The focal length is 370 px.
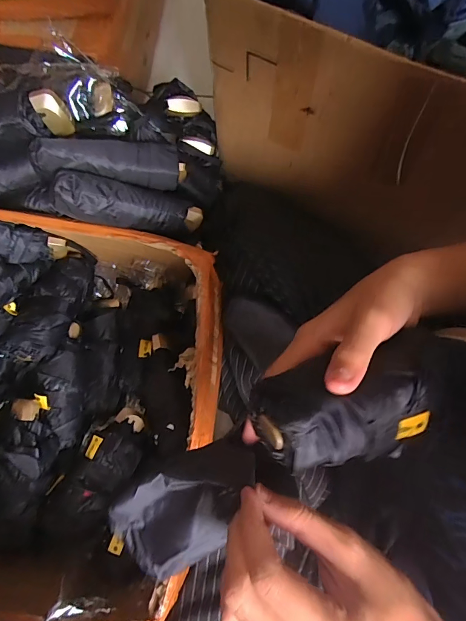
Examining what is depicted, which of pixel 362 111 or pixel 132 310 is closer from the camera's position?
pixel 362 111

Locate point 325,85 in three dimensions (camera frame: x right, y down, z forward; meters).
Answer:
(0.090, -0.218, 0.363)

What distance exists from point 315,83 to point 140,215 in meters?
0.23

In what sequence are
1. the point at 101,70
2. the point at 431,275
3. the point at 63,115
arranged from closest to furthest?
the point at 431,275
the point at 63,115
the point at 101,70

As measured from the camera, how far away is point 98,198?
0.41m

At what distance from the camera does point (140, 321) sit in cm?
54.3

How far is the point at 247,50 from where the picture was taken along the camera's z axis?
0.37 metres

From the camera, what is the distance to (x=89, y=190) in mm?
407

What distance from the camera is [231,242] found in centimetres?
52.8

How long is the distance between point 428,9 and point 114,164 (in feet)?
1.26

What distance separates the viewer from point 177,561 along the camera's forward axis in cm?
29.1

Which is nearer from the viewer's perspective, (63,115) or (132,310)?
(63,115)

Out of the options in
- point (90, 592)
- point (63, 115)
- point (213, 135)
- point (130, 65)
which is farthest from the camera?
point (130, 65)

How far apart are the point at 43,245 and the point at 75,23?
336mm

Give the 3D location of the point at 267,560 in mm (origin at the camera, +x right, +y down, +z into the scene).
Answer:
(17, 120, 179)

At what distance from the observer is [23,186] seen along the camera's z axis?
1.531ft

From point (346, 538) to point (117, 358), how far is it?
15.80 inches

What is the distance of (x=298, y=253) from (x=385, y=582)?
39.1 centimetres

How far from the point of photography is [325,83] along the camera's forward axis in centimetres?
36.1

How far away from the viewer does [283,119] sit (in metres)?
0.42

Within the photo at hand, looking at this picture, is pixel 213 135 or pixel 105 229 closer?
pixel 105 229

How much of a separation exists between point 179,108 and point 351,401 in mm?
423

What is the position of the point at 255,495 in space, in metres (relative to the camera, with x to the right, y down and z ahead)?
(0.012, 0.102, 0.207)
